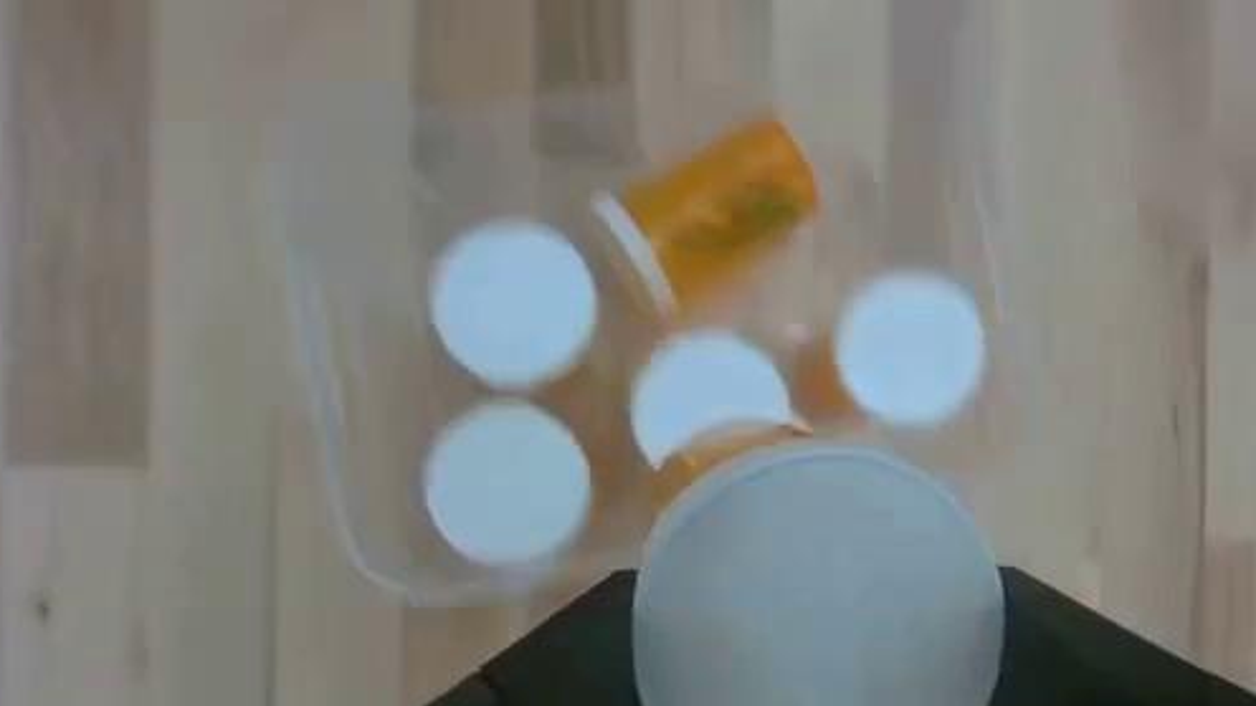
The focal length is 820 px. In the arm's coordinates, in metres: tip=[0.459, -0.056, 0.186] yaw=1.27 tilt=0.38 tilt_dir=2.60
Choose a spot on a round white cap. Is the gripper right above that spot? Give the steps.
Round white cap: at (819, 583)
Spot straight below the gripper: (812, 598)
Offset right in the image ≈ -0.002 m
Offset up in the image ≈ 0.004 m
Image right, in the arm's axes = (cos(yaw), sin(yaw)) = (cos(1.27), sin(1.27)) = (0.296, 0.955)
Image up, in the arm's axes = (-sin(yaw), cos(yaw)) = (-0.955, 0.296)
Move = offset right × image right + offset up × image up = -0.002 × (0.296, 0.955) + 0.004 × (-0.955, 0.296) = (-0.004, -0.001) m
New position = tip + move = (0.459, -0.056) + (-0.004, -0.001) = (0.455, -0.057) m
Length of the move = √((-0.004)² + (-0.001)²) = 0.004 m
Lined up (within 0.02 m)? 0.004 < 0.02, so yes
